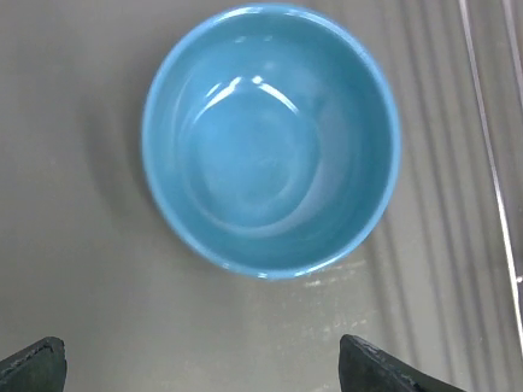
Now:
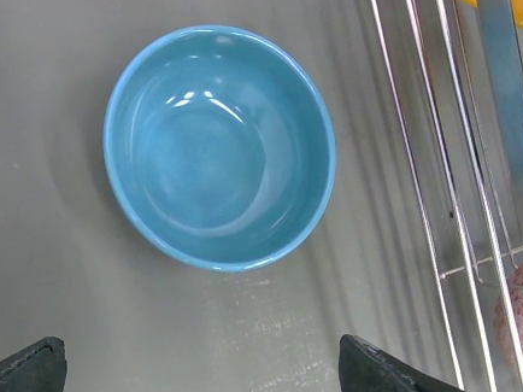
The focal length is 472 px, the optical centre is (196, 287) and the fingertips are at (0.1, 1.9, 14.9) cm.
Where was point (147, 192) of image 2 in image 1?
[188, 189]
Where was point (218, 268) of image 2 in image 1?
[263, 273]
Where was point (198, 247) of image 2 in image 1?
[242, 249]
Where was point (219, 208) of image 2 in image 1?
[267, 204]
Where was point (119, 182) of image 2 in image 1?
[158, 180]
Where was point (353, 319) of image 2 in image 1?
[413, 322]
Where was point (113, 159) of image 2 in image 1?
[152, 155]
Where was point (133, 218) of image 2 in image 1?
[170, 219]
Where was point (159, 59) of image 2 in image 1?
[204, 44]
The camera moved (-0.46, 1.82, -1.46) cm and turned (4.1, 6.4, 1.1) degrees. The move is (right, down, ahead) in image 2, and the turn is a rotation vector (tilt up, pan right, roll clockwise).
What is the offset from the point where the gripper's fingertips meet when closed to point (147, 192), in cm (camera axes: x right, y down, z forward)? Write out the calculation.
Match in image 1: (188, 189)
Lens distortion: small
With the camera's turn undone = (188, 189) rotated by (-4.1, -6.4, -1.1) degrees = (134, 224)
Parallax in y = 224 − 192 = 32 px
Pixels from centre = 224 − 287 = -63 px
Depth = (focal length × move down − pixels from centre × move ahead) / parallax = (472 × 1.82 − (-63) × (-1.46)) / 32 = (859.04 − 91.98) / 32 = 767.06 / 32 = 24.0 cm
Right of the camera = (x − centre x) × depth / focal length = (147 − 196) × 24.0 / 472 = -2.5 cm
Down from the camera = (y − centre y) × depth / focal length = (192 − 287) × 24.0 / 472 = -4.8 cm
Offset = (right, down, depth) − fingertips = (-2.5, -4.8, 24.0) − (0.1, 1.9, 14.9) = (-2.6, -6.7, 9.1) cm
Would closing now pinch that exact spot? no
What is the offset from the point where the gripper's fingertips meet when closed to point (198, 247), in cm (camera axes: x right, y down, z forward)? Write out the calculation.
Match in image 1: (242, 249)
Lens distortion: small
With the camera's turn undone = (242, 249) rotated by (-4.1, -6.4, -1.1) degrees = (189, 283)
Parallax in y = 283 − 247 = 36 px
Pixels from centre = 283 − 287 = -4 px
Depth = (focal length × move down − pixels from centre × move ahead) / parallax = (472 × 1.82 − (-4) × (-1.46)) / 36 = (859.04 − 5.84) / 36 = 853.2 / 36 = 23.7 cm
Right of the camera = (x − centre x) × depth / focal length = (198 − 196) × 23.7 / 472 = 0.1 cm
Down from the camera = (y − centre y) × depth / focal length = (247 − 287) × 23.7 / 472 = -2.0 cm
Offset = (right, down, depth) − fingertips = (0.1, -2.0, 23.7) − (0.1, 1.9, 14.9) = (0.0, -3.9, 8.8) cm
Would closing now pinch that exact spot? no
